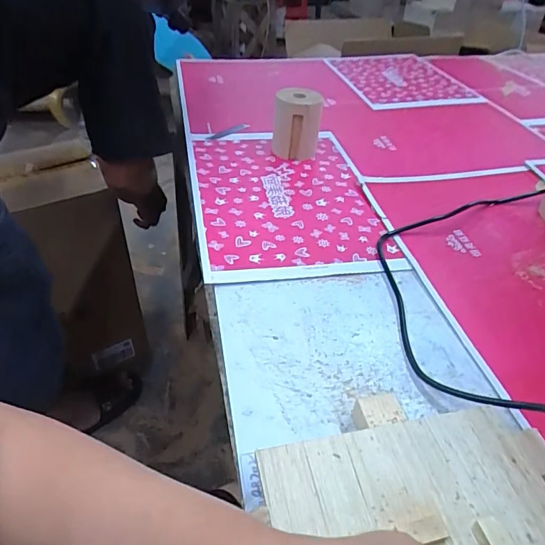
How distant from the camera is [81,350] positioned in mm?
1078

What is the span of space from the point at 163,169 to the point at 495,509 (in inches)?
78.40

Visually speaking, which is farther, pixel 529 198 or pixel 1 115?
pixel 529 198

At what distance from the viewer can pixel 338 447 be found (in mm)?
349

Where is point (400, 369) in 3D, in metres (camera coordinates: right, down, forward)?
(0.131, 0.099, 0.452)

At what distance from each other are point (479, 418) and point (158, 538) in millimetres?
287

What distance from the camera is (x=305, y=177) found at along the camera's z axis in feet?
2.464

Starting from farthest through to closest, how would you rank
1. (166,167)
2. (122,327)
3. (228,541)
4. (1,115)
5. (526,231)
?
(166,167) → (122,327) → (526,231) → (1,115) → (228,541)

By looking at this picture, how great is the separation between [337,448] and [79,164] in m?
0.908

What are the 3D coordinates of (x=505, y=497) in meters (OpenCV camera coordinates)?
(0.173, 0.167, 0.329)

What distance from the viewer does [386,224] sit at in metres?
0.662

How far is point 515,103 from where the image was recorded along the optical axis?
1115 millimetres

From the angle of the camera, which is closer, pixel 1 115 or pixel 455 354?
pixel 455 354

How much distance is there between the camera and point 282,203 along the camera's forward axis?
2.245 feet

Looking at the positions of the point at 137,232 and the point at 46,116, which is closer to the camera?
the point at 137,232

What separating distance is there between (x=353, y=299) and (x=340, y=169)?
13.19 inches

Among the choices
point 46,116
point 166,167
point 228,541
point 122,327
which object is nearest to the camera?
point 228,541

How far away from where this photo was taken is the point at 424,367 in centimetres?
45.5

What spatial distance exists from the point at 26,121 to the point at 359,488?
2.813 meters

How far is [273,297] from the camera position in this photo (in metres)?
0.519

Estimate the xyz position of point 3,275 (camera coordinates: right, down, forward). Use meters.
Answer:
(-0.365, 0.004, 0.601)

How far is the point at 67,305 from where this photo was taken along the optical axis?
97.2 centimetres

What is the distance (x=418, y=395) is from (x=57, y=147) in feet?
3.234
